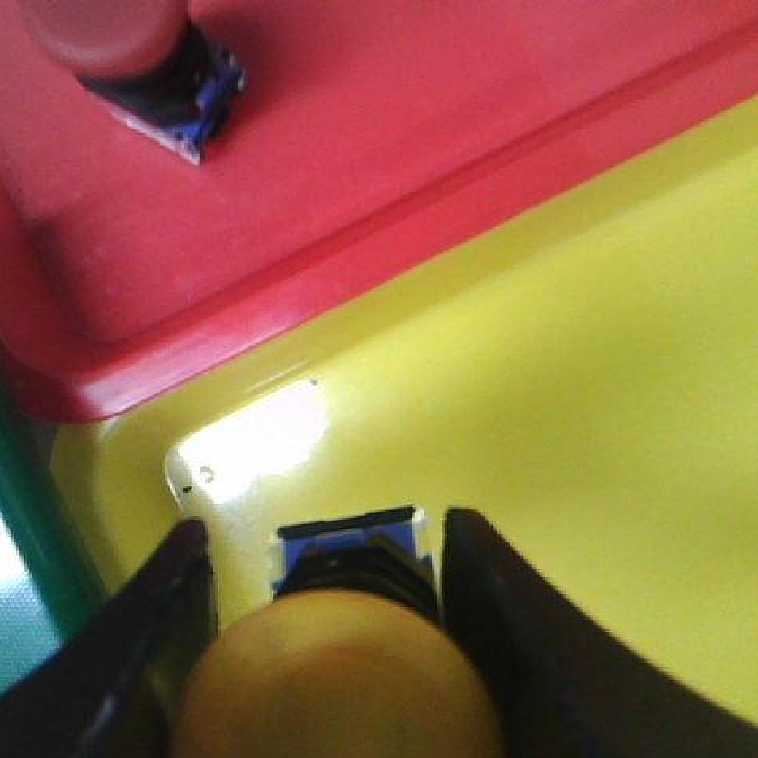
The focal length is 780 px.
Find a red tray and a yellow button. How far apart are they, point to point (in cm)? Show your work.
Red tray: at (342, 174), depth ≈ 24.1 cm
Yellow button: at (336, 674), depth ≈ 8.2 cm
Offset across the image ≈ 9.1 cm
Depth offset = 24.1 − 8.2 = 15.9 cm
Straight-line distance = √(offset across the image² + depth offset²) = √(9.1² + 15.9²) = 18.3 cm
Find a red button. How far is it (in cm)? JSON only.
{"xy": [110, 30], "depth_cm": 17.2}
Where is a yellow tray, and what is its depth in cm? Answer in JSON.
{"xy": [614, 412], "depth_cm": 23.2}
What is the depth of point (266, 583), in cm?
23.8
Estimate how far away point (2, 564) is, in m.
0.176
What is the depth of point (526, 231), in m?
0.224
